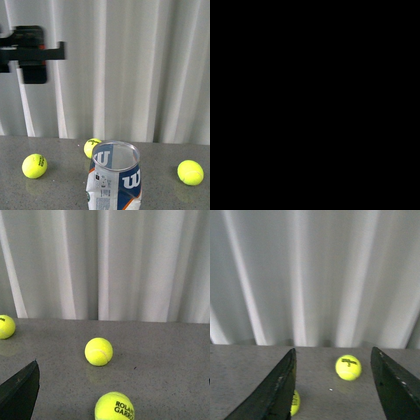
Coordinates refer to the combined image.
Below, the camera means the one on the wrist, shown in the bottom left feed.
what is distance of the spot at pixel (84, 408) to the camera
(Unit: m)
About 0.392 m.

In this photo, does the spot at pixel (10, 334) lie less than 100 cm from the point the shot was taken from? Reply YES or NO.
YES.

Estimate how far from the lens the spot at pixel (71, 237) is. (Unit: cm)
About 56.4 cm.

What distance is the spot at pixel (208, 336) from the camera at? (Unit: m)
About 0.621 m.

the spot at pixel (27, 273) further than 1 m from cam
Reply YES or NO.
NO.

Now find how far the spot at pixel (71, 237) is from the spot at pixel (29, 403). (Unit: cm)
About 54.2 cm.

